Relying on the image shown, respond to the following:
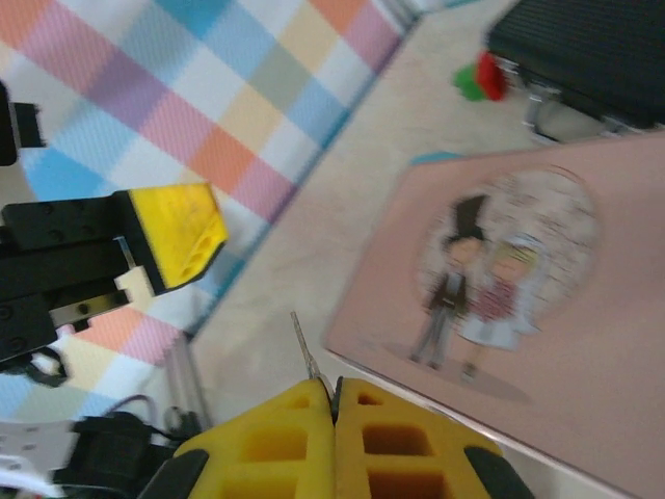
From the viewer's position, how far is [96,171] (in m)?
0.629

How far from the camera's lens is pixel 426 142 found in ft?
1.669

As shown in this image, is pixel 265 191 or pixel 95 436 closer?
pixel 95 436

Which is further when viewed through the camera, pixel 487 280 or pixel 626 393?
pixel 487 280

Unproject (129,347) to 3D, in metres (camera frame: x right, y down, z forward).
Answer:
(-0.362, 0.177, 0.742)

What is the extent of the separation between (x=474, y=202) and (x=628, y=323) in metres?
0.126

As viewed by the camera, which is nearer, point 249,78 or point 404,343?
point 404,343

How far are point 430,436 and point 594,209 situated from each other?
8.03 inches

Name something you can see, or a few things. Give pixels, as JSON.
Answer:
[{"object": "key", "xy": [307, 355]}]

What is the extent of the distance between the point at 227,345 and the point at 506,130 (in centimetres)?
47.1

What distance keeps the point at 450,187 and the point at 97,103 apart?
55.4 cm

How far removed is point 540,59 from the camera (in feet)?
1.123

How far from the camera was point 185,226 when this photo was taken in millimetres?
204

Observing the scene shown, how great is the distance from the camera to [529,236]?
0.779 ft

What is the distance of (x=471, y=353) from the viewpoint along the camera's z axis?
8.96 inches

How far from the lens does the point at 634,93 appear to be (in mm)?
262

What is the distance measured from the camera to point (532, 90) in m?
0.390

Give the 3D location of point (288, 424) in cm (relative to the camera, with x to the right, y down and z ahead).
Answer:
(-0.7, 3.0, 7.1)
